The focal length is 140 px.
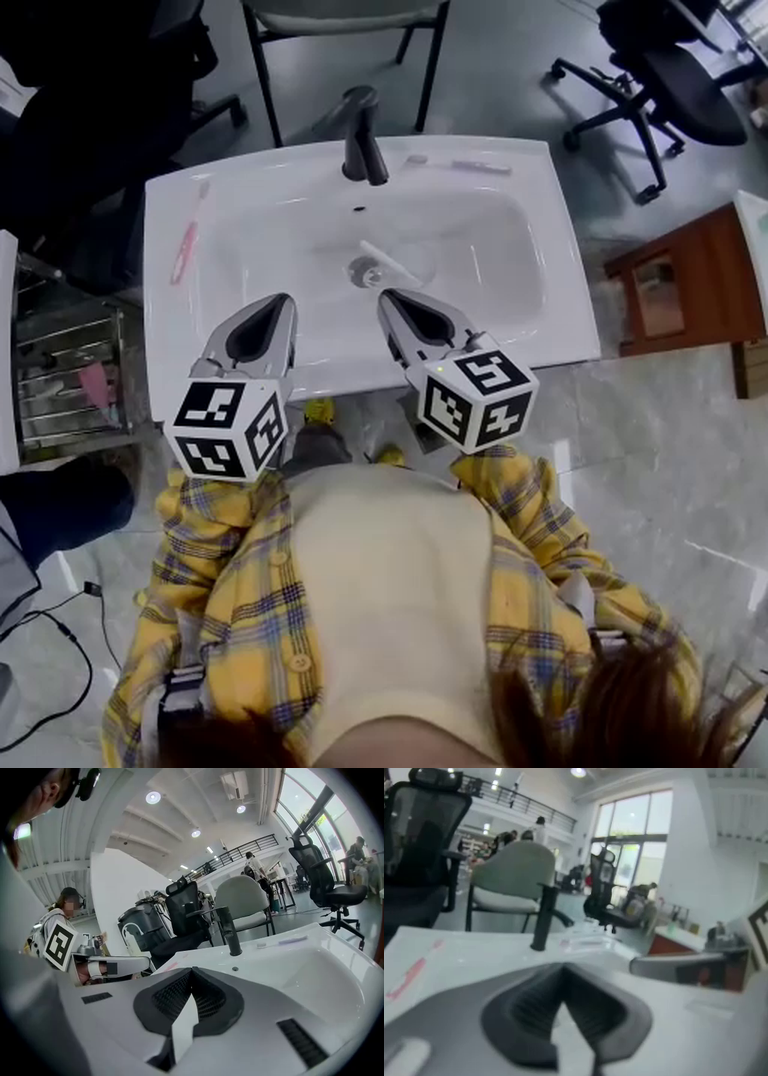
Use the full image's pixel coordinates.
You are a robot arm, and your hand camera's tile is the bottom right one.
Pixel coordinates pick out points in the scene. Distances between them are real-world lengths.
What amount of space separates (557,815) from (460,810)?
5974 mm

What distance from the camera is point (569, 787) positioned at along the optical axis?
14.880 feet

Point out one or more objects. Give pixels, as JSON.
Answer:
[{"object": "pink toothbrush", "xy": [408, 976]}]

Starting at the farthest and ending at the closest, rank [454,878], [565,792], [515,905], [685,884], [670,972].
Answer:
[565,792] > [685,884] > [515,905] > [454,878] > [670,972]

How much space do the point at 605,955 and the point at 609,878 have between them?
1.288 m

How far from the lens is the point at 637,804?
3.863m

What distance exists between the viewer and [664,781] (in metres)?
2.730

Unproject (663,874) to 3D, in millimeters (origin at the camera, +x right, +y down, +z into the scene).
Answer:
(2396, -1182, 3445)

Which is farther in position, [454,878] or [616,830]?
[616,830]

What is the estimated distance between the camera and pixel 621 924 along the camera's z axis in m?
1.390

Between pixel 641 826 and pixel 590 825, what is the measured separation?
2167 millimetres

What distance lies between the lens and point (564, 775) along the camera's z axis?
406.4 centimetres

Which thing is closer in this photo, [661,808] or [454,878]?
[454,878]

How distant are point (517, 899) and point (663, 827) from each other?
4.779 metres

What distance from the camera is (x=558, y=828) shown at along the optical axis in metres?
5.181

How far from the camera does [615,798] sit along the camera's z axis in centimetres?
430.8

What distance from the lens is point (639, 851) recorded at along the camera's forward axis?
4084mm

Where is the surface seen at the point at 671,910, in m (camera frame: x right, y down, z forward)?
(2.029, -0.171, 2.774)
